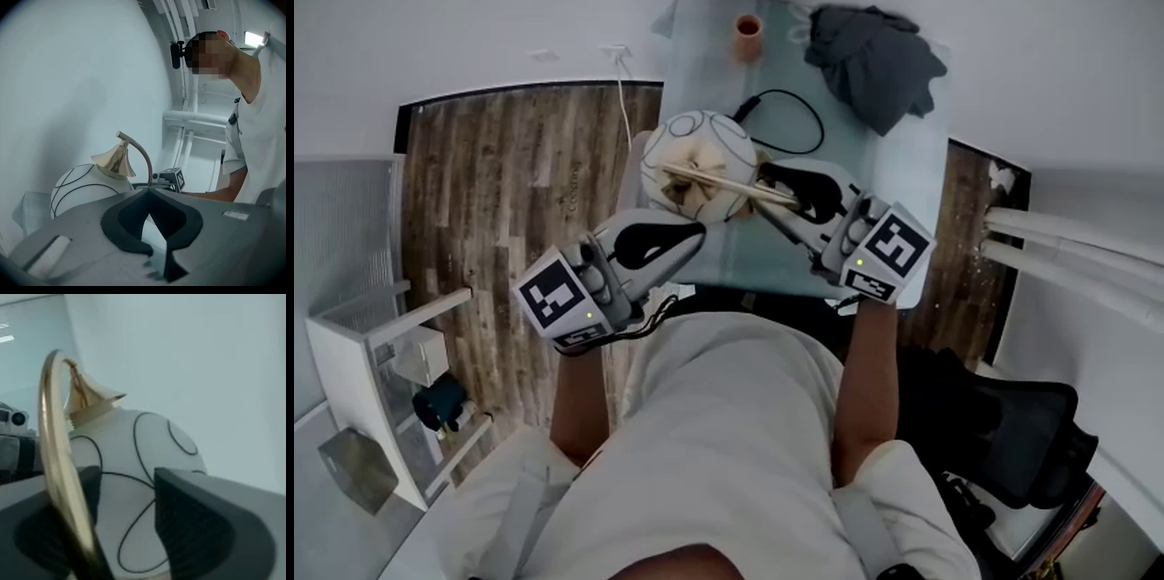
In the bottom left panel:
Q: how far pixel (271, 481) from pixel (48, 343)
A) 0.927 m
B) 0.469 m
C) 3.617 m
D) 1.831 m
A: D)
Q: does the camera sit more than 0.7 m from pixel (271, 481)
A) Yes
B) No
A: B)
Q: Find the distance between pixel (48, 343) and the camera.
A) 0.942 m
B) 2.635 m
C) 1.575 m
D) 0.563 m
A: C)
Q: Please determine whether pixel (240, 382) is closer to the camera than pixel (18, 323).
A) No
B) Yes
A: B)
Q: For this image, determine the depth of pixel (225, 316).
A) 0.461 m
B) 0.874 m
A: A)
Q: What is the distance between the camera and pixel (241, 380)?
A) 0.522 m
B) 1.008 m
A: A)
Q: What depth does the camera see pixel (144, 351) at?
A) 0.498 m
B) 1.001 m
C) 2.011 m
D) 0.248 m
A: B)
